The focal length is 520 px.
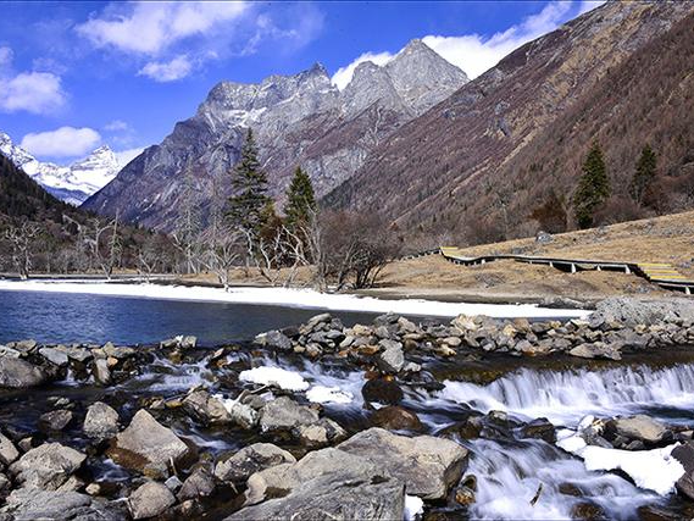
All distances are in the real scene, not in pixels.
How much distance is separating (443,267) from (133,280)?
138 feet

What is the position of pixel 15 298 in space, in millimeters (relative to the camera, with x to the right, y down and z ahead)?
(-25300, 2889, 40085)

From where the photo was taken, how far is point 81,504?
6637 millimetres

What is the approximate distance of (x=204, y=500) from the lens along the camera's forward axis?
730 centimetres

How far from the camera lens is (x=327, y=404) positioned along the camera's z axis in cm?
1165

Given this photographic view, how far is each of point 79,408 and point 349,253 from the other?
3229 centimetres

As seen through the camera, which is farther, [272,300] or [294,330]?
[272,300]

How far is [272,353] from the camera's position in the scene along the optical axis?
15.0 m

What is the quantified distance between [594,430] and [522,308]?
62.2 feet

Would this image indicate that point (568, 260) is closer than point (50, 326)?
No

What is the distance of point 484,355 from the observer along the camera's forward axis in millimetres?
16000

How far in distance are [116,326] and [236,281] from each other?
33.3 metres

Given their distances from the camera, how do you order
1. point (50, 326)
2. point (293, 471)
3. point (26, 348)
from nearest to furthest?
point (293, 471), point (26, 348), point (50, 326)

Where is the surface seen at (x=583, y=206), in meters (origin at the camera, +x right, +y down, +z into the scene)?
(32.79, -7.43, 70.96)

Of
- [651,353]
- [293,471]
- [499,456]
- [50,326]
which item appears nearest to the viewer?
[293,471]

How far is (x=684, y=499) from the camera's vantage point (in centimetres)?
824

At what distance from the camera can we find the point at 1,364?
12010mm

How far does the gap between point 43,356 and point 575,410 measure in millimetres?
13690

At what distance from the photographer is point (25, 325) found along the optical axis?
24.1 metres

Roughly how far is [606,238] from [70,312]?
4510 cm

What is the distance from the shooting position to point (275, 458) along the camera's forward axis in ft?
27.4

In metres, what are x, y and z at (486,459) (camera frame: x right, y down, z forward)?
(2.52, 3.61, 9.33)

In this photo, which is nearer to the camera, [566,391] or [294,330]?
[566,391]
